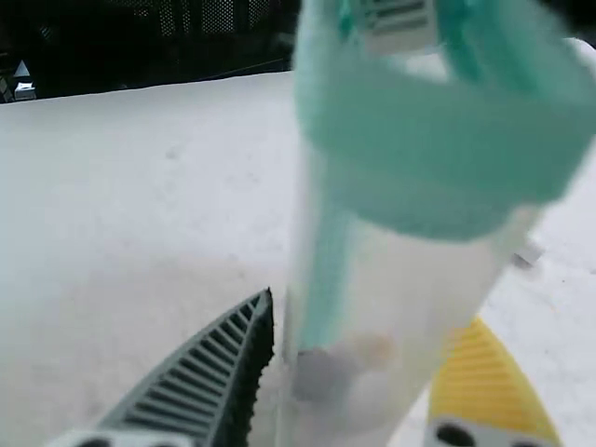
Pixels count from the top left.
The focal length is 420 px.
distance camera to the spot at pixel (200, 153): 37.7 cm
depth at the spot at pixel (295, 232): 31.9 cm
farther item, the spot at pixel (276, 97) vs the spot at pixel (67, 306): the spot at pixel (276, 97)
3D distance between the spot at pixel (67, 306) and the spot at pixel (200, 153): 17.1 cm
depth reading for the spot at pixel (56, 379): 23.3 cm
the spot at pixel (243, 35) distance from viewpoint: 54.6 cm
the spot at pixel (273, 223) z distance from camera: 32.4 cm
